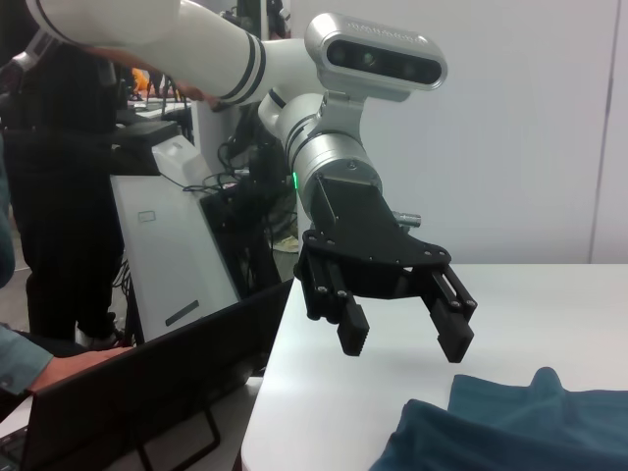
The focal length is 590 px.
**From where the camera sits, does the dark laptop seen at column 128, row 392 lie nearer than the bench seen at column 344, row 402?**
No

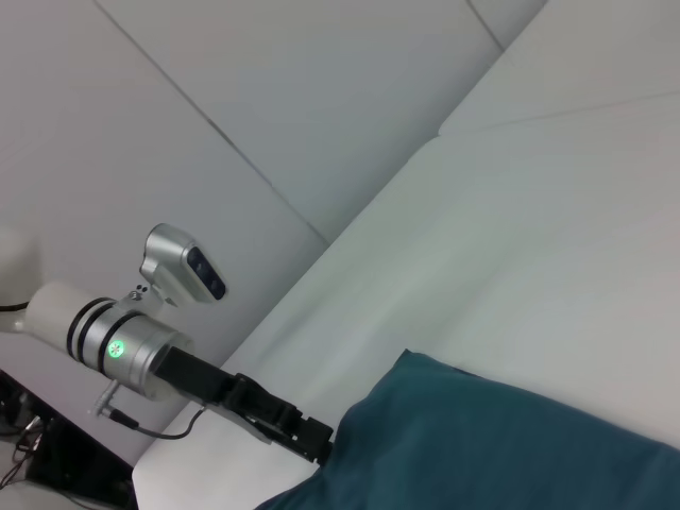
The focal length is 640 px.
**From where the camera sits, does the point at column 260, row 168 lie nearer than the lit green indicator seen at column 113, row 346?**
No

